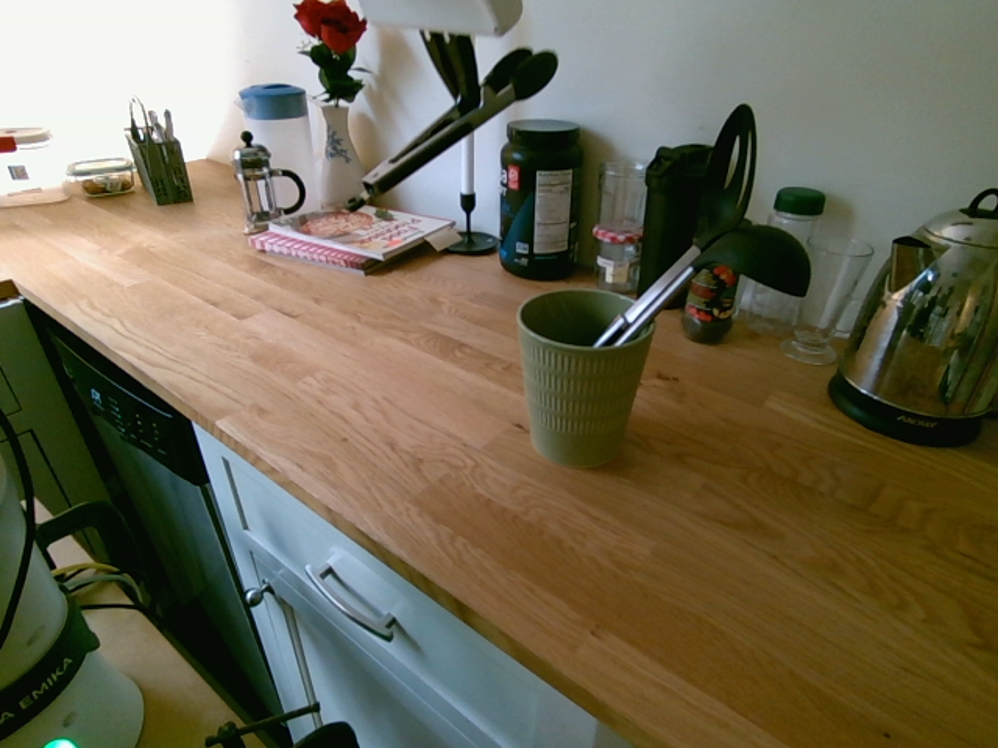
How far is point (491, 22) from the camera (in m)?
0.545
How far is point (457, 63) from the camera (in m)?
0.627
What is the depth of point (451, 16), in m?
0.573
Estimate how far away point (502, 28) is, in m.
0.550
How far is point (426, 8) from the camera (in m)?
0.586
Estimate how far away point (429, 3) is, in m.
0.579
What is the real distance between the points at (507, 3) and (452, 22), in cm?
6.3
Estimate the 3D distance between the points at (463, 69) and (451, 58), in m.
0.018
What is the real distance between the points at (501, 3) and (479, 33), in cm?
3.8
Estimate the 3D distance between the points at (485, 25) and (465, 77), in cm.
9.4
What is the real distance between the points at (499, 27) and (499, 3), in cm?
1.8
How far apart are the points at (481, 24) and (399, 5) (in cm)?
10.6
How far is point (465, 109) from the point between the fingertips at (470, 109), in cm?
1.5
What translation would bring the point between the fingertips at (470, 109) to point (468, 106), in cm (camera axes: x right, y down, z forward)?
-0.1, 0.3, -1.5
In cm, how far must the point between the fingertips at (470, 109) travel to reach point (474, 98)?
1.6
